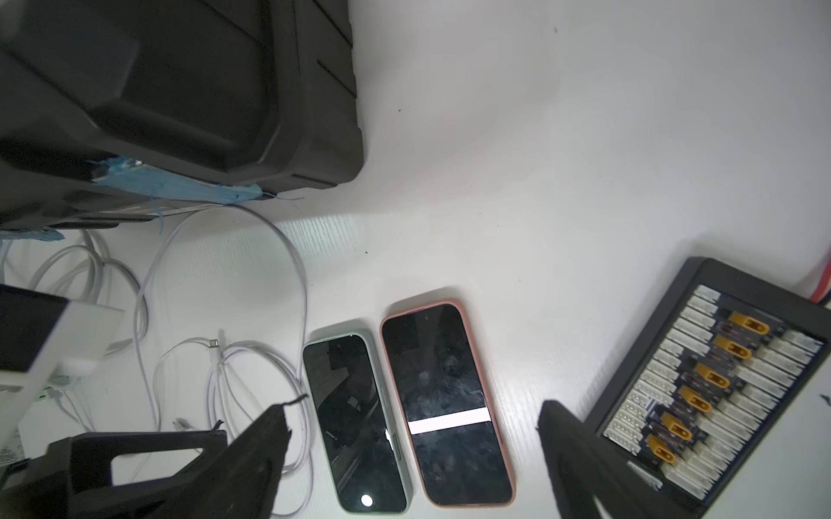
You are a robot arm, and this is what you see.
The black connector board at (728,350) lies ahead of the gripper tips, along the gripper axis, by 6.3 cm.
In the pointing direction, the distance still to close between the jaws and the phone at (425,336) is 11.9 cm.
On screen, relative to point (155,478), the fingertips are higher.
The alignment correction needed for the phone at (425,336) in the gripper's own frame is 1.0 cm right and 6.9 cm down.
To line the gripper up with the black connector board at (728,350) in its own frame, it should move 17.7 cm right and 2.9 cm down.
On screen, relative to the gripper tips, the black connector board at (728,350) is higher.
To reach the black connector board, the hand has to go right.
